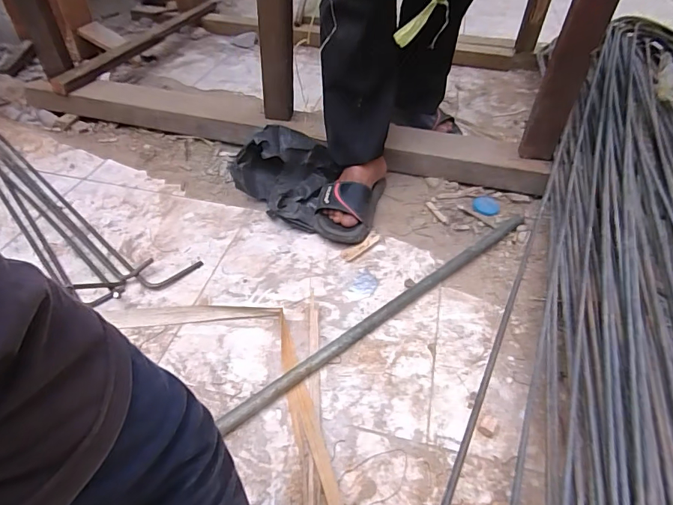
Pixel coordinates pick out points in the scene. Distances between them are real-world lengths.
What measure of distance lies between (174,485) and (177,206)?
2.408ft

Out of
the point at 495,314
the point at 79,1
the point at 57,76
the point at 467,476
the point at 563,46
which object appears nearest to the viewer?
the point at 467,476

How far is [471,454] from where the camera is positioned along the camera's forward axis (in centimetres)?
56.2

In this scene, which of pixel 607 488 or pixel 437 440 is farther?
pixel 437 440

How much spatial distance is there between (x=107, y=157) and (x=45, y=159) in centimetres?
13.1

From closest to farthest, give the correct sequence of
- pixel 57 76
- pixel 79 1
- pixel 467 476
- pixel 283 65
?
pixel 467 476 → pixel 283 65 → pixel 57 76 → pixel 79 1

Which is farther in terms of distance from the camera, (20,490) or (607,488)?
(607,488)

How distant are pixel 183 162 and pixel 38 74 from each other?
0.818 meters

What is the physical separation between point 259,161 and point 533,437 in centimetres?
68.1

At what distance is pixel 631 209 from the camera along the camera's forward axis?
2.430 ft

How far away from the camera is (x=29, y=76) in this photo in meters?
1.451

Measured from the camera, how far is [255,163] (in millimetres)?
891

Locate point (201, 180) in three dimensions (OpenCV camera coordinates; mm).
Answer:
(-310, -166, 993)

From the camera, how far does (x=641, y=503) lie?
42.9 centimetres

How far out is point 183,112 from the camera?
1.078 metres

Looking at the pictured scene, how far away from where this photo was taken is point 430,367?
2.139 feet

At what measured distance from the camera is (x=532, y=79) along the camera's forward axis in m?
1.436

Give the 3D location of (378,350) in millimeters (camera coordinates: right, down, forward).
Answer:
(64, 151, 670)

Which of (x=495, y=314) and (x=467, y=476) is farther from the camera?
(x=495, y=314)

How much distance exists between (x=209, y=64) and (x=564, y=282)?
134.4 centimetres

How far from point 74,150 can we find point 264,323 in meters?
0.728

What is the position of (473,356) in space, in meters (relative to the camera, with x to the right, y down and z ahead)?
(0.211, 0.160, 0.667)

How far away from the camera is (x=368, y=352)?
667 mm
